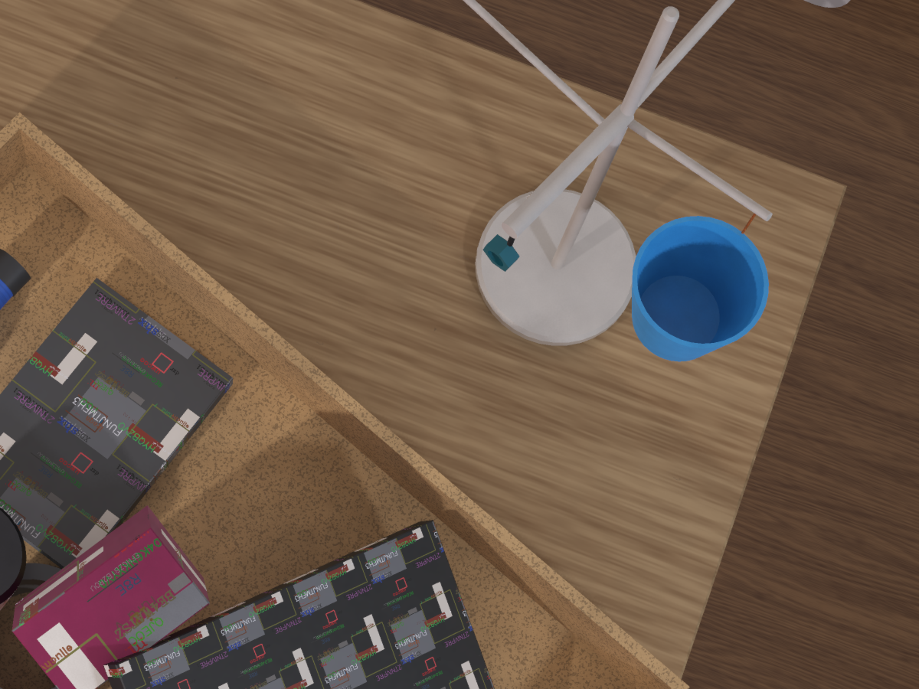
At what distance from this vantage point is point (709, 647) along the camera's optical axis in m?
2.582

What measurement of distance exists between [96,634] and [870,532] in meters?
1.315

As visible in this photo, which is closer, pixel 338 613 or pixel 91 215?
pixel 338 613

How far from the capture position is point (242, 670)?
153.4 centimetres

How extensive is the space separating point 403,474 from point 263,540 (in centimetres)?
10.8

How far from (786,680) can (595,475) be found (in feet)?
3.094

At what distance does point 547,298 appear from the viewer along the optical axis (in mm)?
1729

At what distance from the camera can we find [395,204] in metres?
1.752

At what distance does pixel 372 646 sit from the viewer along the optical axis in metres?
1.584

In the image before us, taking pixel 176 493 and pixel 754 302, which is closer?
pixel 754 302

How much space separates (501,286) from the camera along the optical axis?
5.670ft

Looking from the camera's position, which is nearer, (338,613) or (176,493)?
(338,613)

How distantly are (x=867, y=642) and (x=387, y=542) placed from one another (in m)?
1.128

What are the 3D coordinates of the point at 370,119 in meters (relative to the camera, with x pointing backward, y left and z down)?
(-1.768, 0.065, -0.165)

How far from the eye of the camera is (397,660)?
1.593 m

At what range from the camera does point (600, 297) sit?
1.734 m

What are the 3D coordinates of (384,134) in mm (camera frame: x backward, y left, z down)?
(-1766, 55, -153)
